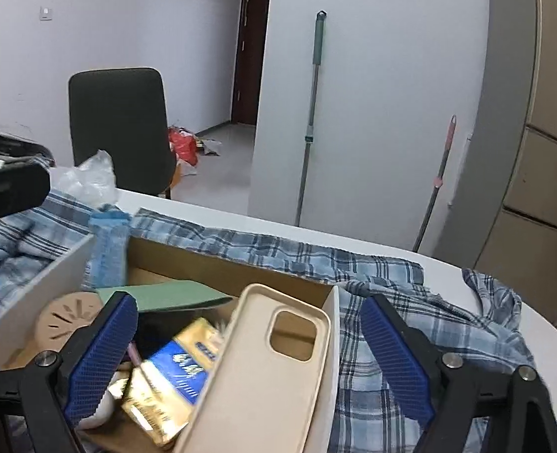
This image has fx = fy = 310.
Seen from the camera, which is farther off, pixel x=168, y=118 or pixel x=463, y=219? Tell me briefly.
Pixel x=168, y=118 is further away.

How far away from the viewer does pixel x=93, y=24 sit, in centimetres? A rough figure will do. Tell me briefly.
Pixel x=93, y=24 sits about 139 cm away.

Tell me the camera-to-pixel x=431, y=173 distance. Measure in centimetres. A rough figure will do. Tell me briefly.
It's 119 cm away.

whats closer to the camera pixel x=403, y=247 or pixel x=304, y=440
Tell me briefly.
Pixel x=304, y=440 sits closer.

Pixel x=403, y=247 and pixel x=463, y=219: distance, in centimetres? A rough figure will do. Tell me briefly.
Looks like 37 cm.

